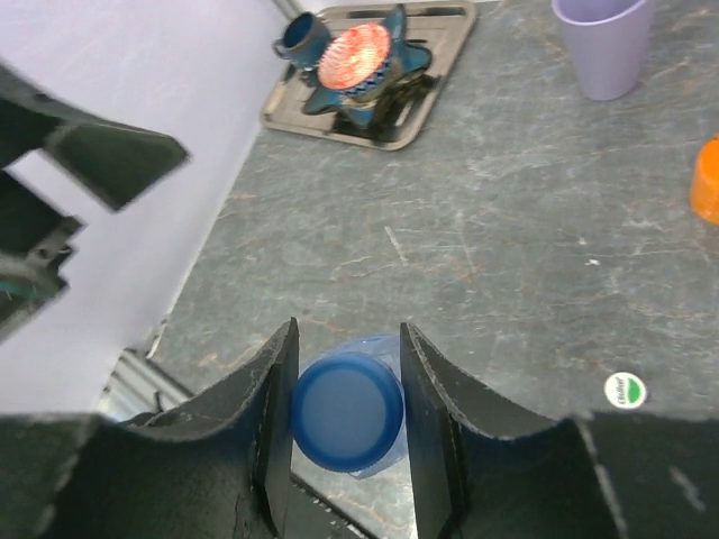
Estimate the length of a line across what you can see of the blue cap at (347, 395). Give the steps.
Physical size ≈ 3.2 cm
Endpoints: (347, 353), (347, 472)
Size in pixels = 472 - 353 = 119 px
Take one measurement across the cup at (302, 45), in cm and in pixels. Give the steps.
Physical size ≈ 8.3 cm
Endpoints: (290, 61), (322, 22)
Size in pixels = √((322 - 290)² + (61 - 22)²) = 50 px
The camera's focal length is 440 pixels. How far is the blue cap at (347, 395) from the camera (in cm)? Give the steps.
Depth = focal length × physical size / size in pixels = 440 × 3.2 / 119 = 11.8 cm
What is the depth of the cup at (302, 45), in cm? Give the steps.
Depth = focal length × physical size / size in pixels = 440 × 8.3 / 50 = 73.0 cm
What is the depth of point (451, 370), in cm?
10.1
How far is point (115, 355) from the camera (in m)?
0.779
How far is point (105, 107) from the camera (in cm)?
66.7
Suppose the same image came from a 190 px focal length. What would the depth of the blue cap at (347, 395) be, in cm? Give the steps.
Depth = focal length × physical size / size in pixels = 190 × 3.2 / 119 = 5.1 cm
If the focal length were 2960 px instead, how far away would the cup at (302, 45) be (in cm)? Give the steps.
Depth = focal length × physical size / size in pixels = 2960 × 8.3 / 50 = 491.4 cm
